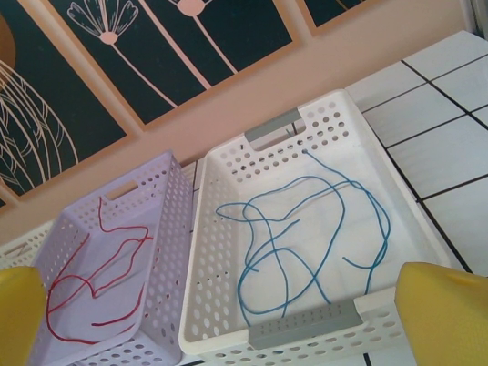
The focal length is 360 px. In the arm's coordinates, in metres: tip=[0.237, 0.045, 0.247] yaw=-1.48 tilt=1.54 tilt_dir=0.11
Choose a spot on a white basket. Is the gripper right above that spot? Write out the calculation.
White basket: at (302, 325)
Spot straight below the gripper: below the image
Offset right in the image: about -0.027 m
Offset up in the image: about 0.094 m
Image right, in the arm's axes = (cos(yaw), sin(yaw)) = (cos(-1.48), sin(-1.48)) = (0.091, -0.996)
Image up, in the arm's axes = (-sin(yaw), cos(yaw)) = (0.996, 0.091)
Move = offset right * image right + offset up * image up = -0.027 * (0.091, -0.996) + 0.094 * (0.996, 0.091) = (0.091, 0.035) m
Target = tip + move = (0.237, 0.045) + (0.091, 0.035) = (0.328, 0.080) m
Length of the move = sqrt(0.091^2 + 0.035^2) = 0.097 m
Lined up (within 0.02 m)? 0.097 >= 0.02, so no
